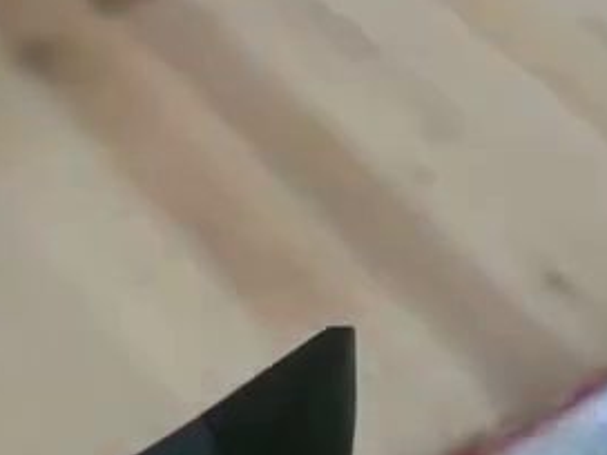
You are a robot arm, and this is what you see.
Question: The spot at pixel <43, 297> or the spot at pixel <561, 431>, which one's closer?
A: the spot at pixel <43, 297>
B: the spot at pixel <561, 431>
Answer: B

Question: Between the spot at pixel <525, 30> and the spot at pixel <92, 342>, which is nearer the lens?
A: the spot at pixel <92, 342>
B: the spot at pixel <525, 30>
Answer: A

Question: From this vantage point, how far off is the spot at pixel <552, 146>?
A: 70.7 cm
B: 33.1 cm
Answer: B

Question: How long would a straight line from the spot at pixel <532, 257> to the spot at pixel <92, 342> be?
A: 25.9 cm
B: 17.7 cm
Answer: B

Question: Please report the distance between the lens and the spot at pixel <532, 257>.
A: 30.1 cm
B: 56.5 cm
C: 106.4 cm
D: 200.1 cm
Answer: A

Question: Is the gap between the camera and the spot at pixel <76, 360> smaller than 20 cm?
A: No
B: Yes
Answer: A

